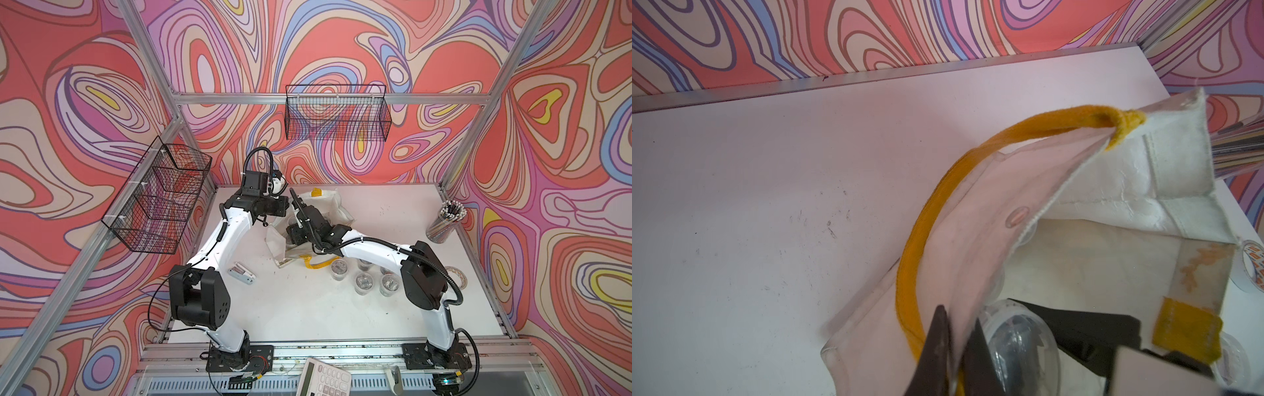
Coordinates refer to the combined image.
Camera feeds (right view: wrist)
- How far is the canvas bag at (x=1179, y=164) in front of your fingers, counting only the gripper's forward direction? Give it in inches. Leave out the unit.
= 4
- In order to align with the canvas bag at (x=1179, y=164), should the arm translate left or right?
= right
